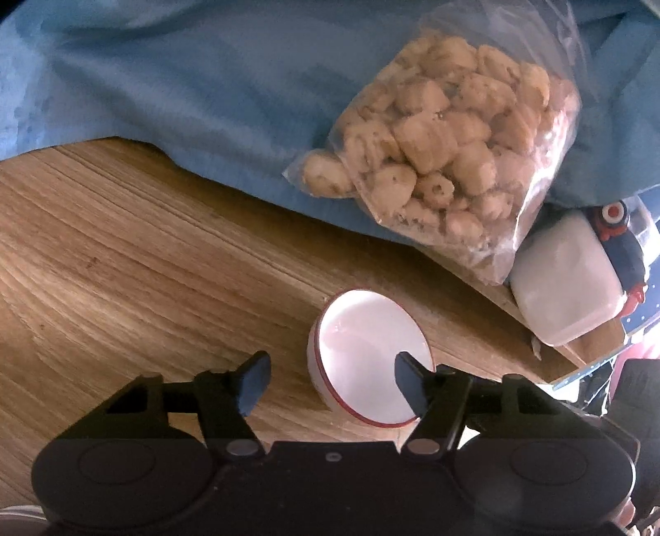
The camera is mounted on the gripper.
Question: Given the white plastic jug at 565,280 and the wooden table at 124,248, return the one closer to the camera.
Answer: wooden table

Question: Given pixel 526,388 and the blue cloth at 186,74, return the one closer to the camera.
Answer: pixel 526,388

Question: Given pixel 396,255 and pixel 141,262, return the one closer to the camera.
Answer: pixel 141,262

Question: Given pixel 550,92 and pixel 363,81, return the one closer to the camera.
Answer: pixel 550,92

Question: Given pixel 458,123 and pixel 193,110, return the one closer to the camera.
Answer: pixel 458,123

